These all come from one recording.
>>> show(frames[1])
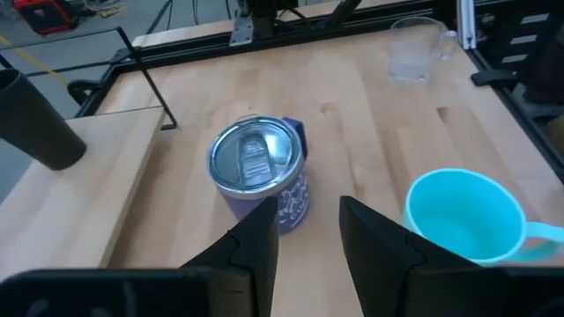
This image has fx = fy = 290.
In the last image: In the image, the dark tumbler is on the left.
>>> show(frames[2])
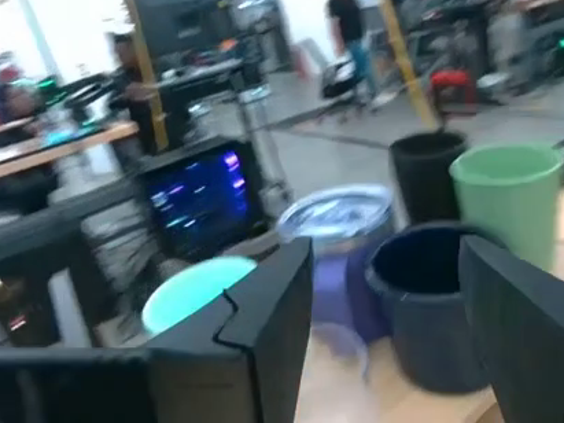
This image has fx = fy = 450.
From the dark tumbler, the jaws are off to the left as seen in the photo.
